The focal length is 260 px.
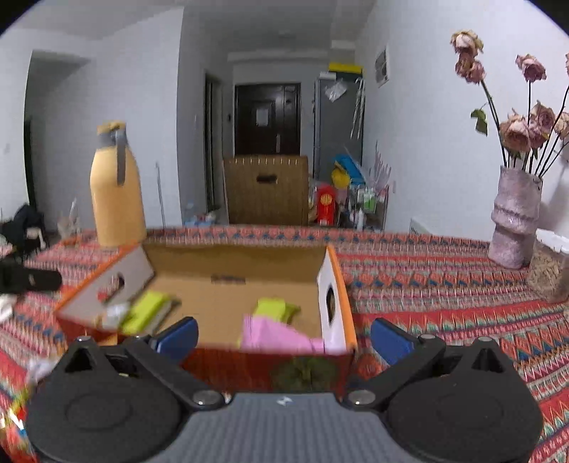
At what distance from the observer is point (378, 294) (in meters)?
0.40

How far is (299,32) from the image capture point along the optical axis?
9.448 feet

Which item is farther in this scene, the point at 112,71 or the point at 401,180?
the point at 112,71

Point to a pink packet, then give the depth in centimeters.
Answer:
(274, 335), 25.8 centimeters

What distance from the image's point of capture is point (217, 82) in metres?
3.35

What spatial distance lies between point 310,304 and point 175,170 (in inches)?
106.68

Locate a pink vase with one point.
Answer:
(514, 219)

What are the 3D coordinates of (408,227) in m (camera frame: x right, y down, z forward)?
(0.775, -0.186, 1.546)

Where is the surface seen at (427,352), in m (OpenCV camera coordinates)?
(0.047, 0.032, 0.074)

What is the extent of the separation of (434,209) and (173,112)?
2594mm

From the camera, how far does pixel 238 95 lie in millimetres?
4149

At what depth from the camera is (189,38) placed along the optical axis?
2.13 m

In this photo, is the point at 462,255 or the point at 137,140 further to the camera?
the point at 137,140

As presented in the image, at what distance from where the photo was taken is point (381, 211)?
201.6 centimetres

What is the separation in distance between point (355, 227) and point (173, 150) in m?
2.02

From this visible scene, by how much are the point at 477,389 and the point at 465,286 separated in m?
0.47

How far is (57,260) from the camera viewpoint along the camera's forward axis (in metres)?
0.49

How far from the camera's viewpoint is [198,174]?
10.521ft

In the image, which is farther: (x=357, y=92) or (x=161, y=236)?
(x=357, y=92)
